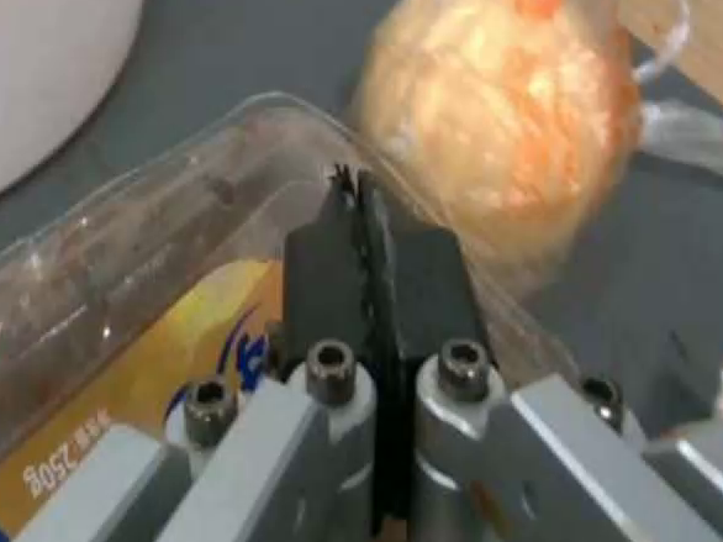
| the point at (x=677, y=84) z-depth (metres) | 0.26 |
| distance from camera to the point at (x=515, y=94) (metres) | 0.16 |
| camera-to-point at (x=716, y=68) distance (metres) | 0.29 |
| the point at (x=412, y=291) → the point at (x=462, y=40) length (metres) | 0.07 |
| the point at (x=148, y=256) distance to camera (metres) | 0.16 |
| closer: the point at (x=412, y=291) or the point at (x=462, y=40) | point at (x=412, y=291) |
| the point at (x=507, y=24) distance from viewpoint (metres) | 0.16 |
